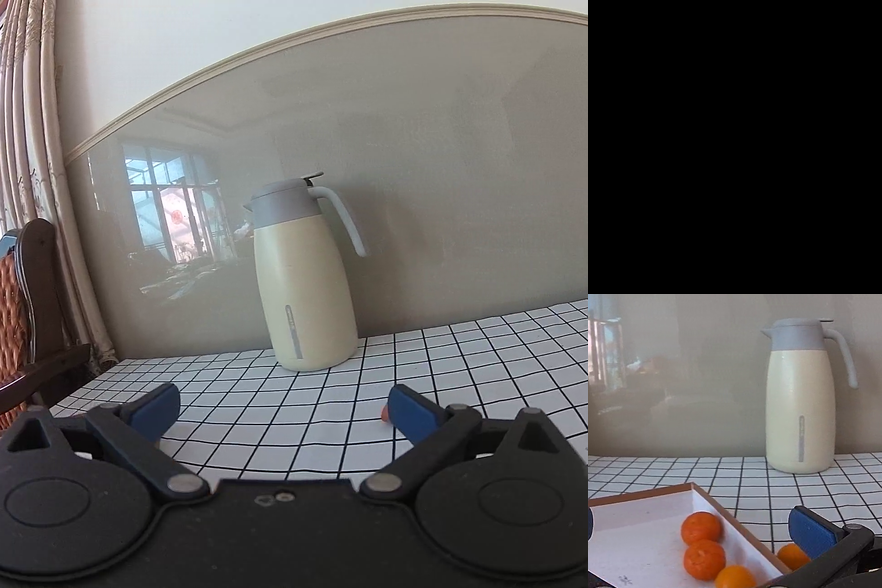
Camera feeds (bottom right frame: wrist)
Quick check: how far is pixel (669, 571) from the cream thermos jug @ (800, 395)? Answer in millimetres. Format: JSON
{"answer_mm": 346}
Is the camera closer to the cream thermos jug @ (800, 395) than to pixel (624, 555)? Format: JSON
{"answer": false}
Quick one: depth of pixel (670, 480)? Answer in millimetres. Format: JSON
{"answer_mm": 517}
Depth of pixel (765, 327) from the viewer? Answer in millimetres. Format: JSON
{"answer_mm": 599}
